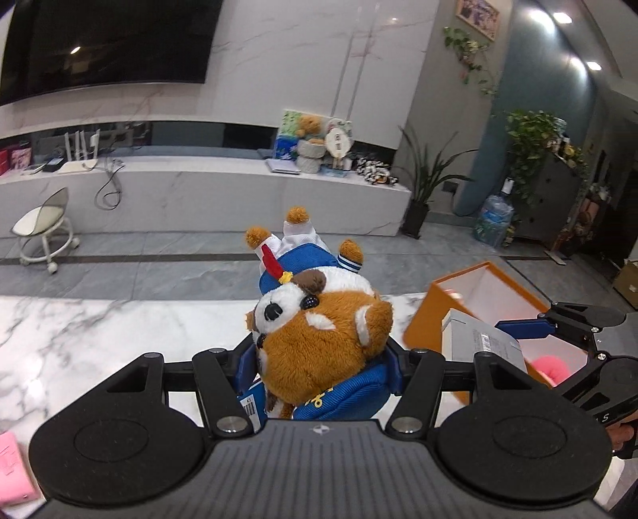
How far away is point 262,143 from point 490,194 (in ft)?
6.545

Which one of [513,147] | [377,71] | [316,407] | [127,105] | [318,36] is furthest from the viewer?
[513,147]

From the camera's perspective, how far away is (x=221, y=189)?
4.207 ft

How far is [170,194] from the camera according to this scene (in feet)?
3.933

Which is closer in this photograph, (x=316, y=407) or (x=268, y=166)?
(x=316, y=407)

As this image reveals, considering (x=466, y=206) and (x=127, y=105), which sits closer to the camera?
(x=127, y=105)

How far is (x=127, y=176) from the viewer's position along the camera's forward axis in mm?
1067

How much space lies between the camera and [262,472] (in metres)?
0.049

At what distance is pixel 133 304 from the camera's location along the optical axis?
1.238 feet

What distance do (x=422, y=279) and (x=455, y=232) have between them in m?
0.997

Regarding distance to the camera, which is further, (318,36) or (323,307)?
(318,36)

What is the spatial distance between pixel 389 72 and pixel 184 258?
4.905 feet

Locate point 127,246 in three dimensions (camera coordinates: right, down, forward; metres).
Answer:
(-0.868, -0.093, 1.126)

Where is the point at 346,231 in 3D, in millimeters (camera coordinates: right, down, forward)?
(140, -201, 1669)

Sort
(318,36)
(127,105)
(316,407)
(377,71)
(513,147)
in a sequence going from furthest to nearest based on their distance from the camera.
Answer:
(513,147) → (377,71) → (318,36) → (127,105) → (316,407)

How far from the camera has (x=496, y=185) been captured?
2260 mm

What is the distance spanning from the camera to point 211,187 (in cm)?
126.0

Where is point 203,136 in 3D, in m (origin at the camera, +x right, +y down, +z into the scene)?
(-0.610, -0.676, 1.357)

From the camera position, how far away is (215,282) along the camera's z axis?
1.092 m

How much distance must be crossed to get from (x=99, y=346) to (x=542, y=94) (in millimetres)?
3256

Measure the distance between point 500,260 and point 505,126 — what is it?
112.4 cm

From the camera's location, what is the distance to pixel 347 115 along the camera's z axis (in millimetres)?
1535

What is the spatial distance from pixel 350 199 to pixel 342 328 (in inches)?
59.56
